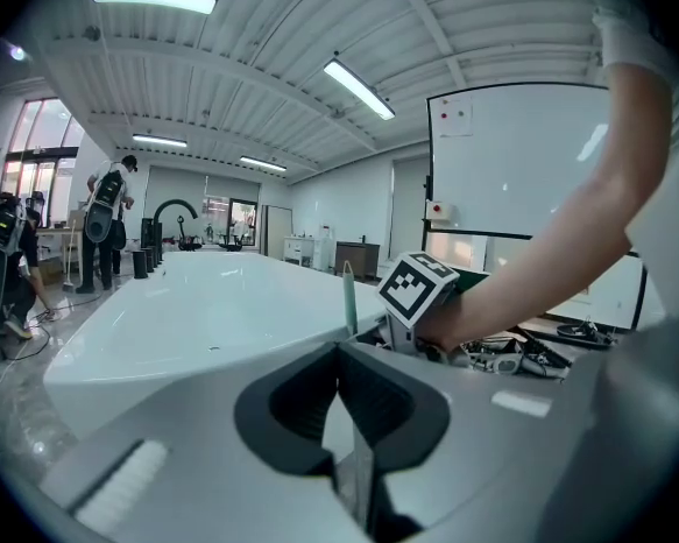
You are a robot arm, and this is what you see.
The z-distance from the camera to the spot at pixel column 298, row 238 is 3.78 metres.
Out of the spot at pixel column 352, row 156 and the spot at pixel column 419, row 286, closest to the camera is the spot at pixel column 419, row 286.
Between the spot at pixel column 415, row 173 and the spot at pixel column 310, row 159, the one closer to the camera is the spot at pixel column 415, row 173.
The camera is separated from the spot at pixel column 361, row 127 by 2.10 metres.
